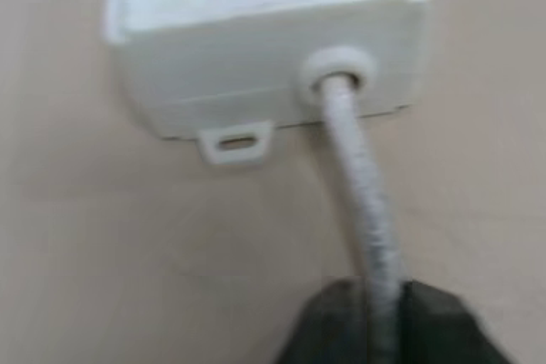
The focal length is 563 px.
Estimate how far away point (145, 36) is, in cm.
10.1
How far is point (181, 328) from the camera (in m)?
0.11
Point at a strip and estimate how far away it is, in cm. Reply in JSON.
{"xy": [266, 27], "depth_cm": 10.1}
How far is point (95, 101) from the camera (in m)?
0.13
